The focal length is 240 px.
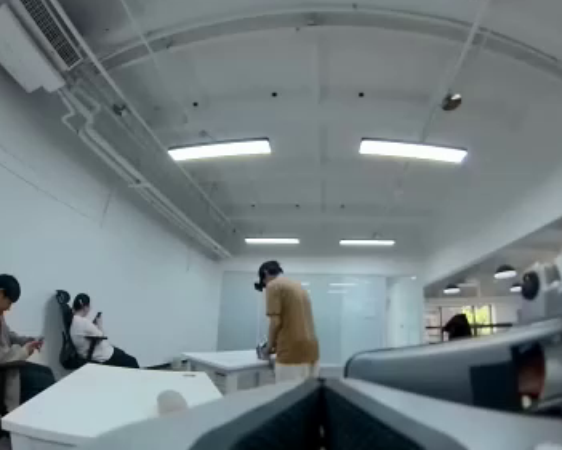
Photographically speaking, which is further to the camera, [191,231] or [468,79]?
[191,231]

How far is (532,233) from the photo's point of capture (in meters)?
2.083

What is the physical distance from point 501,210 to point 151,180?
5.141 metres

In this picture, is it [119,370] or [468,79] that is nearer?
[119,370]

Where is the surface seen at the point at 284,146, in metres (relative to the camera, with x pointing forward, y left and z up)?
(3.527, -0.035, 1.155)

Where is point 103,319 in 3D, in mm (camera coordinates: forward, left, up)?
(2659, 2332, -1136)

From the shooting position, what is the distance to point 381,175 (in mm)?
3872

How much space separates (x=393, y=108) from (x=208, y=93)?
216.4cm

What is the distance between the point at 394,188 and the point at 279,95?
8.877ft

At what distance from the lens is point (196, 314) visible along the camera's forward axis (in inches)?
187.56

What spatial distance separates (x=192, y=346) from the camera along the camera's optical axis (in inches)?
176.29

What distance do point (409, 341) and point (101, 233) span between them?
19.770 ft

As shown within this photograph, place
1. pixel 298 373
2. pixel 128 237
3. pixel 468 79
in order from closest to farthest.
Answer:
pixel 298 373
pixel 468 79
pixel 128 237

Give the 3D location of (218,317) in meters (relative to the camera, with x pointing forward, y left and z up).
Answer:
(5.584, 1.566, -2.231)

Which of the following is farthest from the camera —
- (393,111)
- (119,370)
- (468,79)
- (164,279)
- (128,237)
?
(164,279)

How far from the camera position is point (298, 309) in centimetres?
151.6

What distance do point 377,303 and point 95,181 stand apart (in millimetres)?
5467

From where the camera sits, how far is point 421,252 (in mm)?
5073

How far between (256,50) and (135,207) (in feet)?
8.938

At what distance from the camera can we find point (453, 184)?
12.253 feet

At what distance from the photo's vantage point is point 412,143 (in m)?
2.045

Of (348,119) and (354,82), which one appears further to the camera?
(348,119)

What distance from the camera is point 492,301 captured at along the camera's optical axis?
4754mm
